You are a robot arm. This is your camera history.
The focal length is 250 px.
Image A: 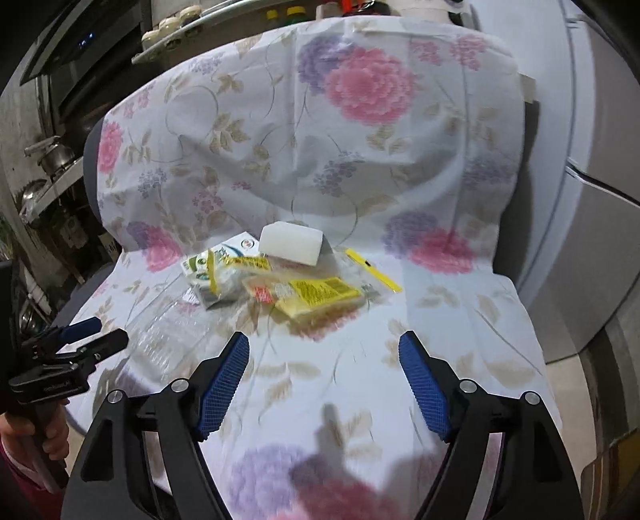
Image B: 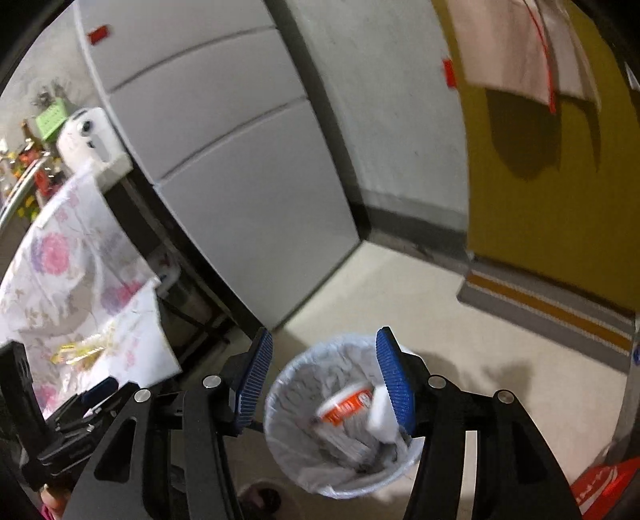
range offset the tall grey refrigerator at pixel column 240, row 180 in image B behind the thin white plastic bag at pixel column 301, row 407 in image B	16 centimeters
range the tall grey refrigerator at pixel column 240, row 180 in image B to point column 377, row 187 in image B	49 centimeters
